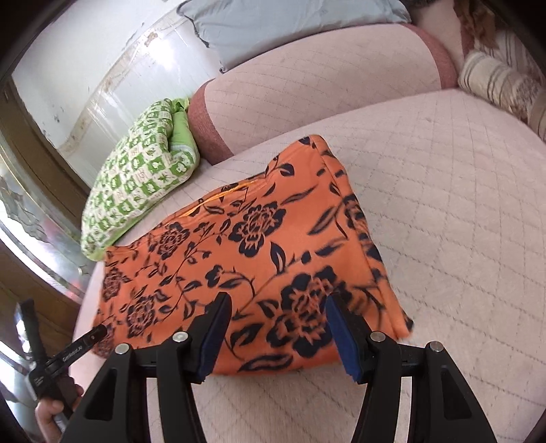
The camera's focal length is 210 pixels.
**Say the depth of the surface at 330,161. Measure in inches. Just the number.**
8.0

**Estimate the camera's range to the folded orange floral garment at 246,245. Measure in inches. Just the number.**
8.5

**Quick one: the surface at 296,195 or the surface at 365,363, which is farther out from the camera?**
surface at 296,195

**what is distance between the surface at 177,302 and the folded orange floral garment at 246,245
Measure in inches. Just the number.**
4.0

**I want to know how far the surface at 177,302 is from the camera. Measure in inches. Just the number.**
8.2

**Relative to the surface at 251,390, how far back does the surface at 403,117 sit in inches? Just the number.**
5.3

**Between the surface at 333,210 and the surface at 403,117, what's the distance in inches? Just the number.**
11.3

